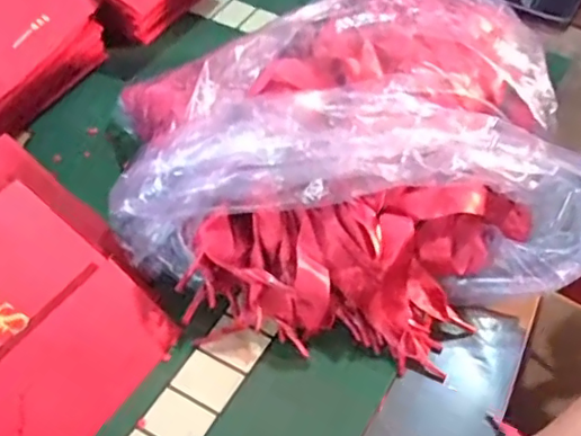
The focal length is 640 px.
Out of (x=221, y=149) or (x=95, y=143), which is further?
(x=95, y=143)

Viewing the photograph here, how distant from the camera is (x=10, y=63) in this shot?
53.3 centimetres

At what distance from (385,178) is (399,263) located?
5.3 centimetres

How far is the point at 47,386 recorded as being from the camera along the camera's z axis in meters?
0.39

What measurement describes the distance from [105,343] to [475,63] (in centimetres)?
30.7

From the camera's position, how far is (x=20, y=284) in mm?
398

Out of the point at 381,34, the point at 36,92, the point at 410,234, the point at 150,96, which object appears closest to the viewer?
the point at 410,234

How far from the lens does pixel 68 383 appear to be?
1.293 feet

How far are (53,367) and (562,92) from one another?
1.576 ft

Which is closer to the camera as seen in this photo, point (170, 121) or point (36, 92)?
point (170, 121)

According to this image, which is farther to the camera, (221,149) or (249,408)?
(249,408)

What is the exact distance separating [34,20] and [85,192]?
0.15 metres

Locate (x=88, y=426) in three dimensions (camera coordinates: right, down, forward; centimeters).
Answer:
(-12.1, 12.5, 39.2)

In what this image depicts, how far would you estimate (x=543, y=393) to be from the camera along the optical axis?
0.49 meters

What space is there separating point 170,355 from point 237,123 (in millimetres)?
157

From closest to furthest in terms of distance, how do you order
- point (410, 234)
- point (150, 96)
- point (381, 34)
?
1. point (410, 234)
2. point (381, 34)
3. point (150, 96)

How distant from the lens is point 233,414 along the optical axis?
56.6cm

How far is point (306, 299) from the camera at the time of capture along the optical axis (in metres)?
0.40

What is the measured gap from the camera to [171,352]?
0.43 metres

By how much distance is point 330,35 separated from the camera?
44.1 centimetres

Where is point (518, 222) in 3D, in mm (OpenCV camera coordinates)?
(163, 3, 447)

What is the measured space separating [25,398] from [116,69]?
0.33 m

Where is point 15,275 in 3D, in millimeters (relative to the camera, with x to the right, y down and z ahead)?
(-163, 35, 397)
